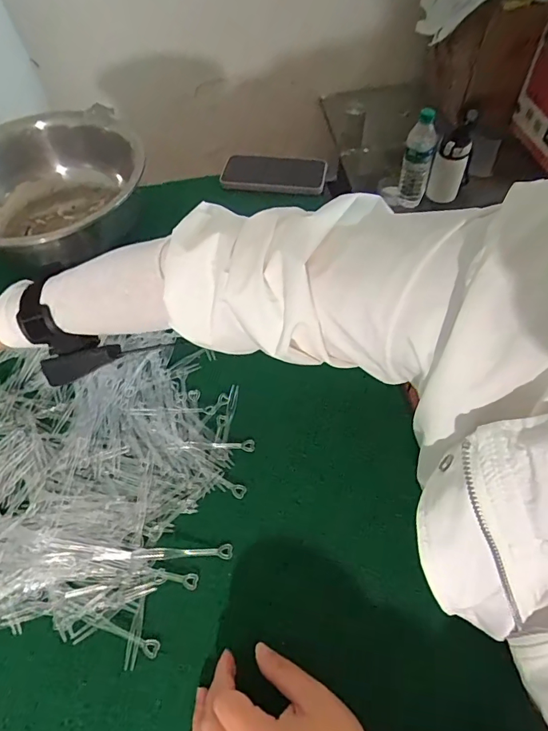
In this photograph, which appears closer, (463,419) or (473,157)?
(463,419)

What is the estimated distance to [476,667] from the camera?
13.16 inches

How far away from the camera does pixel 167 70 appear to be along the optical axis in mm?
1165

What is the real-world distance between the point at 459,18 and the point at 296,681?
1338 millimetres

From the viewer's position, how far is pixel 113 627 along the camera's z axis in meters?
0.37

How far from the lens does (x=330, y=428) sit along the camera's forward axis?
17.00 inches

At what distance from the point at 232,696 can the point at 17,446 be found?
318 mm

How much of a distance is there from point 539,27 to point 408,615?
127.7cm

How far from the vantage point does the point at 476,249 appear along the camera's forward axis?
22.3 centimetres

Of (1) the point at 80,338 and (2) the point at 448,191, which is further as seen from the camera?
(2) the point at 448,191

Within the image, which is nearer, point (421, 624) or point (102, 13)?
point (421, 624)

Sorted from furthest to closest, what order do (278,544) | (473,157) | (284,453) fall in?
(473,157), (284,453), (278,544)

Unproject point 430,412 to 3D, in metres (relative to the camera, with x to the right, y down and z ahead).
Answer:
(0.091, 0.027, 0.258)

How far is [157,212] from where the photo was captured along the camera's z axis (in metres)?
0.67

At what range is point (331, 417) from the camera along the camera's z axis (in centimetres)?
43.3

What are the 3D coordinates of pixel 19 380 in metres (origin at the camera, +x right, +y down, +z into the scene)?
(-0.289, 0.017, 0.504)

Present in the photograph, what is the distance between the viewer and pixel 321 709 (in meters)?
0.30

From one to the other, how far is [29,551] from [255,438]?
0.22m

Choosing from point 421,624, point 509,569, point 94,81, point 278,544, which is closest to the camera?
point 509,569

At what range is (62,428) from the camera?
473mm

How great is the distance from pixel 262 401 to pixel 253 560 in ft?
0.49

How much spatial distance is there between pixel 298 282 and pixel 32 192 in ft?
1.80

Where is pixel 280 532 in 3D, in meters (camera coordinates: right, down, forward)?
(0.006, 0.152, 0.403)
